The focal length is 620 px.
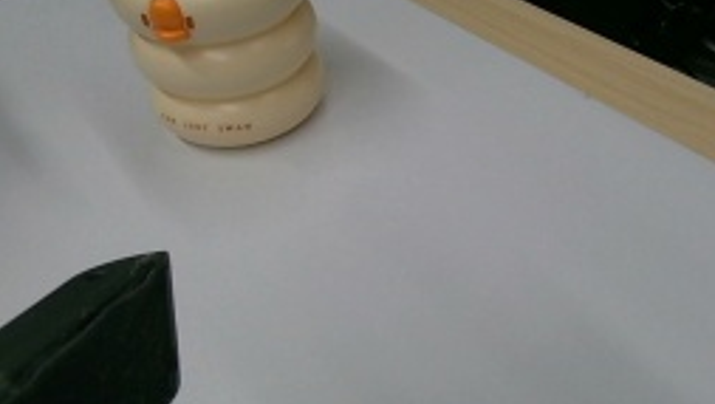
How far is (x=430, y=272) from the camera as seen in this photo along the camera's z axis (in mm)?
283

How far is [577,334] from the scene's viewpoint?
0.819ft

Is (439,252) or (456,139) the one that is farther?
(456,139)

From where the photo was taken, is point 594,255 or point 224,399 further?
point 594,255

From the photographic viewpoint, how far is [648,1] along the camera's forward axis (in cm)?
140.2

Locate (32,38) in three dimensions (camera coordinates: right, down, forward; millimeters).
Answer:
(-240, -122, 483)

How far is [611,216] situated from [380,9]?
25.0cm

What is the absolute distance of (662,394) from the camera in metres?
0.23

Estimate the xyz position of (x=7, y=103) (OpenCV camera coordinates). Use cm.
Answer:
(-22.7, -6.4, 42.3)

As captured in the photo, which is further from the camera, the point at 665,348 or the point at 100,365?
the point at 665,348

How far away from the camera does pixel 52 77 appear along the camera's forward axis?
44.0 centimetres

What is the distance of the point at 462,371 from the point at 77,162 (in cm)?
25.5

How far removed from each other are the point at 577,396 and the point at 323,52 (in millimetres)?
288

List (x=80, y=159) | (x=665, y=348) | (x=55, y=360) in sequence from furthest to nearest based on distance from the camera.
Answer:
(x=80, y=159), (x=665, y=348), (x=55, y=360)

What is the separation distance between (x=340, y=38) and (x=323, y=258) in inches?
8.00

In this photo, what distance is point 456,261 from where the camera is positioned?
0.937ft

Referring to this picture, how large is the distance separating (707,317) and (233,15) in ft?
0.84

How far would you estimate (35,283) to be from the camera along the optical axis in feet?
1.00

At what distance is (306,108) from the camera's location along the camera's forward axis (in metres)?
0.36

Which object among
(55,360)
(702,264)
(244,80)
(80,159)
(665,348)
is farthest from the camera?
(80,159)

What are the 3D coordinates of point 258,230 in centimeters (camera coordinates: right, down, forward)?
(-4.9, 1.4, 31.4)

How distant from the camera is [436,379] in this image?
0.24 m

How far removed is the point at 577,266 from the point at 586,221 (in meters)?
0.03
